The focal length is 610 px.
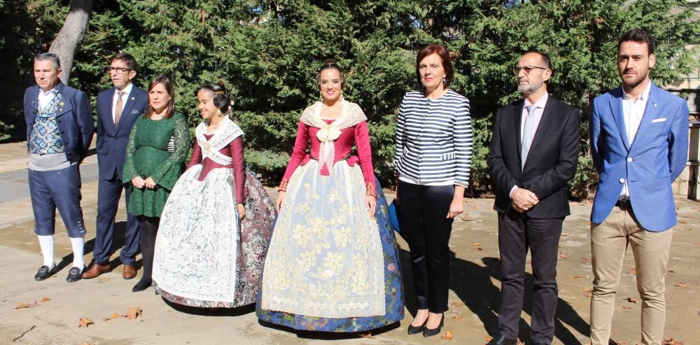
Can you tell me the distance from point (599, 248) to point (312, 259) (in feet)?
5.81

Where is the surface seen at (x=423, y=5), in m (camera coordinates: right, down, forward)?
(1.12, -2.56, 9.34)

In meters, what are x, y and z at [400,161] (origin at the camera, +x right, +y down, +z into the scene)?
(0.35, -0.08, 4.20)

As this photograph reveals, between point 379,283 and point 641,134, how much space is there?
6.03ft

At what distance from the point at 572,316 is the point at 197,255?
111 inches

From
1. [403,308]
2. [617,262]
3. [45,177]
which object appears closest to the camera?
[617,262]

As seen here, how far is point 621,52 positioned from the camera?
345cm

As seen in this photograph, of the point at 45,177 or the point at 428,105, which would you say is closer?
the point at 428,105

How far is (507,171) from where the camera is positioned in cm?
382

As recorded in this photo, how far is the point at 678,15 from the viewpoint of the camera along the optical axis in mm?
9086

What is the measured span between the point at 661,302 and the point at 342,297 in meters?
1.91

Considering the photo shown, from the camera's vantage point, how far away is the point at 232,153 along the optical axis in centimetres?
469

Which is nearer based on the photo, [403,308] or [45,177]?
[403,308]

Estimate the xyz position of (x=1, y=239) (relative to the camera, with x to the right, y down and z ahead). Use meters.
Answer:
(-3.96, 0.76, 6.91)

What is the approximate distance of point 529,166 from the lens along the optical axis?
3730 mm

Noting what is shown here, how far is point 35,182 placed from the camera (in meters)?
5.50

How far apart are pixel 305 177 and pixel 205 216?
862mm

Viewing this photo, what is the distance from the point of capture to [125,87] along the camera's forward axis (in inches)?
218

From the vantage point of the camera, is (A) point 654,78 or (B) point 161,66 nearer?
(A) point 654,78

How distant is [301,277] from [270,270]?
247mm

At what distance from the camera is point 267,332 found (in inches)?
167

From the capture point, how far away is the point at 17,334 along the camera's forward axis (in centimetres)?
421

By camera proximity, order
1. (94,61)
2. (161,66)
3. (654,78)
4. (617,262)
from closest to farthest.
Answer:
(617,262) → (654,78) → (161,66) → (94,61)
